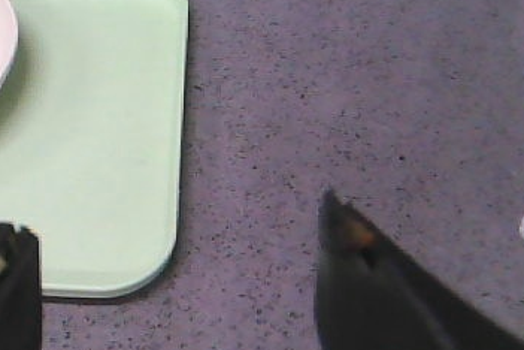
Which lateral direction should the tray at (69, 159) be displaced in so that it is horizontally centred in the frame, the camera remaining stationary?
Answer: Right.
Does 0.1 meters of forward motion undershoot the tray at (69, 159), in terms of where the gripper's fingertips end up?
Answer: Yes.
